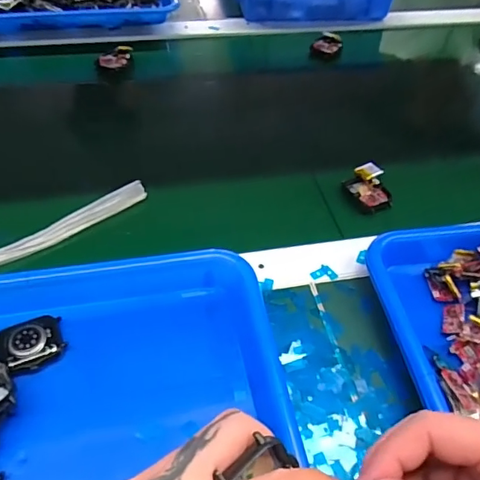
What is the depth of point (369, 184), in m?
0.464
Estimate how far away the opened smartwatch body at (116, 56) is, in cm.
60.6
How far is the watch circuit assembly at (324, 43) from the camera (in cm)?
66.4
